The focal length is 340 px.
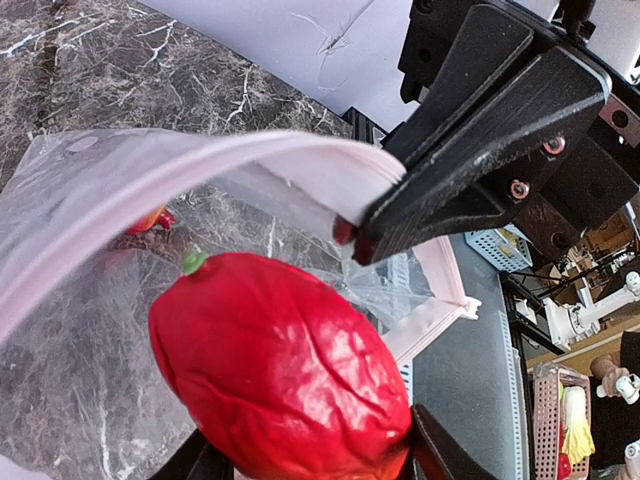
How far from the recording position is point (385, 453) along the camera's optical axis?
2.76 inches

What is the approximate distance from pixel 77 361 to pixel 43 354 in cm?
3.0

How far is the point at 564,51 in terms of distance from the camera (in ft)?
0.216

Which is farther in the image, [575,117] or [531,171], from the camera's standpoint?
[531,171]

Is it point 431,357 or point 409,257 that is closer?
point 431,357

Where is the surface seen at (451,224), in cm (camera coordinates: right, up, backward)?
(3.9, 0.5, -9.0)

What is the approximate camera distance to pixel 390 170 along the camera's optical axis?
63mm

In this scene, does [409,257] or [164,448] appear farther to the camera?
[409,257]

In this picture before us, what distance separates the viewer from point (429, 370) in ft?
1.522

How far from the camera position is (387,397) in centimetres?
7.3

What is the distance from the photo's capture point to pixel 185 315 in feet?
0.229

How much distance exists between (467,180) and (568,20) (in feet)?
0.246

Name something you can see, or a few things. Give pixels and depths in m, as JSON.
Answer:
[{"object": "red-orange toy fruit", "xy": [284, 384], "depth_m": 0.064}, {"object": "pale pinkish zipper", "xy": [251, 150], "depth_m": 0.048}]

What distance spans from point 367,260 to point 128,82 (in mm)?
455

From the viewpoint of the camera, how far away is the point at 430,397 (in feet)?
1.440

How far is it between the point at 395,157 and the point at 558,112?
0.142 feet

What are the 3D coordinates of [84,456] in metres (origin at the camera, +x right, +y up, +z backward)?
(-0.175, -0.165, -0.187)

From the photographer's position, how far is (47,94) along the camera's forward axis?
29.7cm
